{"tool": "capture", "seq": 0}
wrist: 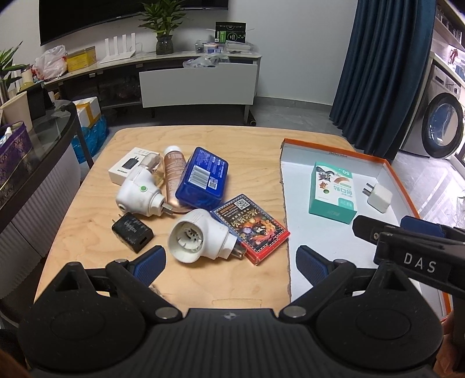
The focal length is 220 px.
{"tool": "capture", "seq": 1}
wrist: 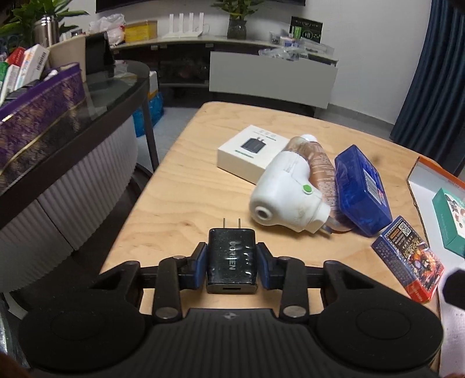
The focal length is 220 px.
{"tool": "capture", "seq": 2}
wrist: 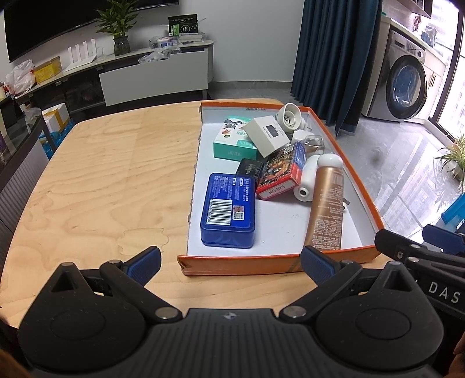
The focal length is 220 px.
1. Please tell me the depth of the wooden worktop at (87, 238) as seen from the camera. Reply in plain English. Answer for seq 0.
About 25.3 cm from the camera.
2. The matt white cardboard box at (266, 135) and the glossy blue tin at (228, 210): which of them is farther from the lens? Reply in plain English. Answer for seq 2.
It would be the matt white cardboard box.
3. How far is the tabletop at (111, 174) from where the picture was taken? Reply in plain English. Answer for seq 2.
About 32.7 cm from the camera.
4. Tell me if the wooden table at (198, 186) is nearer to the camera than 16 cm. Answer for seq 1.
No.
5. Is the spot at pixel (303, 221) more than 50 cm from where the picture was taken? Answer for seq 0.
No.
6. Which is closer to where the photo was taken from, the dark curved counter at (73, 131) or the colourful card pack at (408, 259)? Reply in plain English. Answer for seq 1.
the colourful card pack
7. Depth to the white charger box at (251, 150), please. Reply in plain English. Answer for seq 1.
Depth: 23.3 cm.
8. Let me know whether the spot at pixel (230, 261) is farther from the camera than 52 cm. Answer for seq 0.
No.
